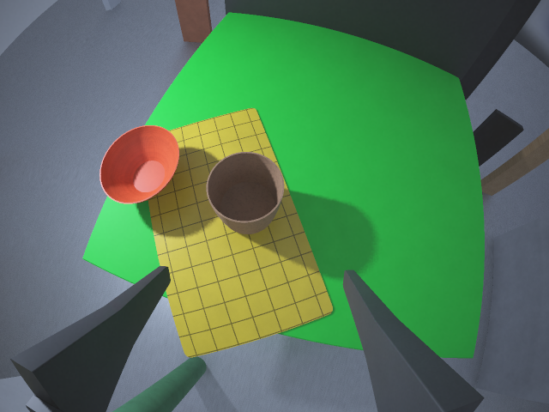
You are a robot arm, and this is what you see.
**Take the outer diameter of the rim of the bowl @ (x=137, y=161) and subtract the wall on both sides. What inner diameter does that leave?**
Approx. 15.2 centimeters

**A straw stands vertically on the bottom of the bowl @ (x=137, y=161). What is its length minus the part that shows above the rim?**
Approx. 5.6 centimeters

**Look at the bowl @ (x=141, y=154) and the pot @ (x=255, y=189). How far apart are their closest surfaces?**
Approx. 6.9 centimeters

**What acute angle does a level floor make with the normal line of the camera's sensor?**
Approx. 69 deg

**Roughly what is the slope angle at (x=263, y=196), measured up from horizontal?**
Approx. 0 deg

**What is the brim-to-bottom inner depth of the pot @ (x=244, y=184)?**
Approx. 8.4 centimeters

